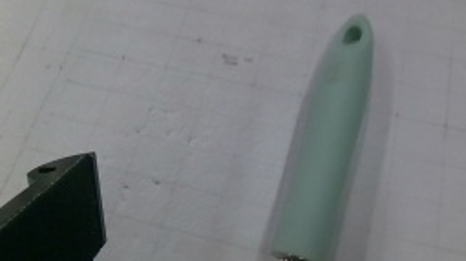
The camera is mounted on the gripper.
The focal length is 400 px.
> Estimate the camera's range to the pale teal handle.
~16.0cm
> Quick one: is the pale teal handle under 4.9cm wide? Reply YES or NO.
YES
